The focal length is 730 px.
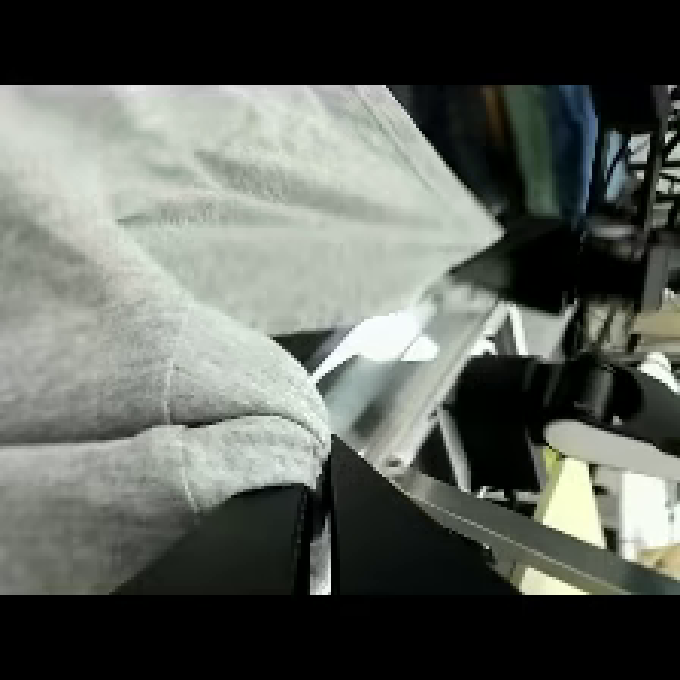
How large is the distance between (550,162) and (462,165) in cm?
12.2

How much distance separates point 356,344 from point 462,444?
0.193m

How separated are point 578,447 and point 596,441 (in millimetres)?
21

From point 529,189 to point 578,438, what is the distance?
0.349 m

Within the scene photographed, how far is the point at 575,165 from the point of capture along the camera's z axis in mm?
815

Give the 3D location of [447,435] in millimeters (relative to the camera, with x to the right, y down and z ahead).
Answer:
(128, 83, 716)

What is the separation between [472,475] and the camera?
757 mm

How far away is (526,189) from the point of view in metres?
0.879

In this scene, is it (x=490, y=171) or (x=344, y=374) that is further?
(x=490, y=171)

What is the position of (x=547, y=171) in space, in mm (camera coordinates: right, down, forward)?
(267, -209, 842)

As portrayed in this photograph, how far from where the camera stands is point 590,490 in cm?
107.6

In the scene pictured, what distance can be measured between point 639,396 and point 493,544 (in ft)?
0.746

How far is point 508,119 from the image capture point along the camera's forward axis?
2.754 feet

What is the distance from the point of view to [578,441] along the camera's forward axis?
0.662 metres

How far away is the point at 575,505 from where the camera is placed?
40.08 inches

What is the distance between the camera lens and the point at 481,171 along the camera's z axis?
0.821 m

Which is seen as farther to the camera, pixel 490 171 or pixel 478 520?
pixel 490 171

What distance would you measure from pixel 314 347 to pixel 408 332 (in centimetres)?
15.3

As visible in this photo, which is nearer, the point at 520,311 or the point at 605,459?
the point at 605,459

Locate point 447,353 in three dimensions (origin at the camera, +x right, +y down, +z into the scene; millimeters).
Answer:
(135, 2, 755)

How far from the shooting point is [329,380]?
0.587 m
